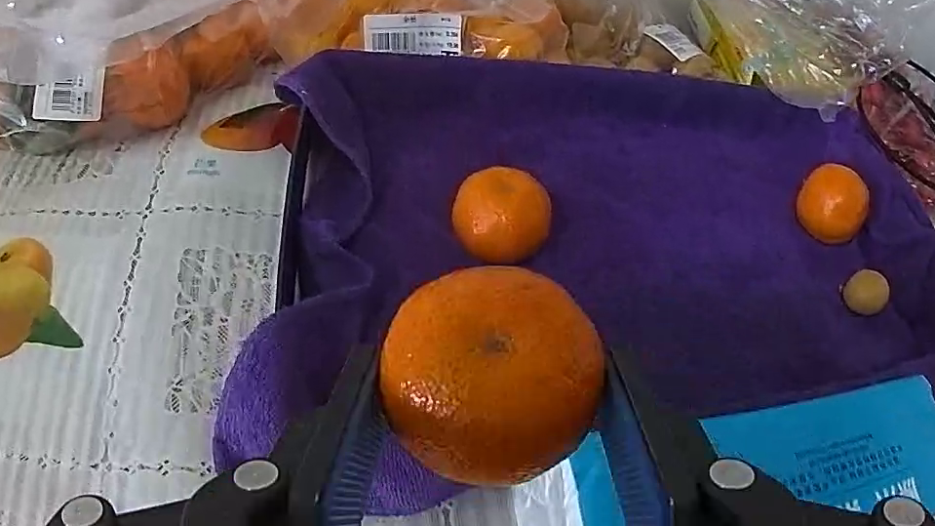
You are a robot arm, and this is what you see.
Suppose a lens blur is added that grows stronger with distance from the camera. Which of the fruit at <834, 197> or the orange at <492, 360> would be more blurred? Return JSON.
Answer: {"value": "the fruit"}
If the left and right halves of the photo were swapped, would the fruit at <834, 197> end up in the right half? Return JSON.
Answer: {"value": "no"}
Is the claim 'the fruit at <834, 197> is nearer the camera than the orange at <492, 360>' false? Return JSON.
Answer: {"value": "yes"}
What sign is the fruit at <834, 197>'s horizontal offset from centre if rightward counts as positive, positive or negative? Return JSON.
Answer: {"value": "positive"}
